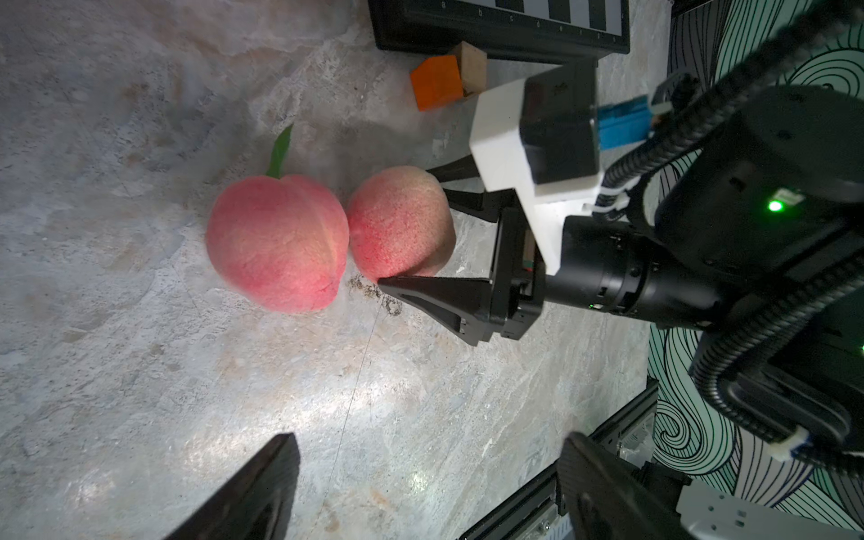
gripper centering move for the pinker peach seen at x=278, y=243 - left by 7.5 centimeters, then up by 3.2 centimeters
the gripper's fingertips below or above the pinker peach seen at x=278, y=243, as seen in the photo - below
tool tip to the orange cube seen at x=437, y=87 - 24.6 centimeters
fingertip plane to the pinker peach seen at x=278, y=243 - 8.3 centimeters
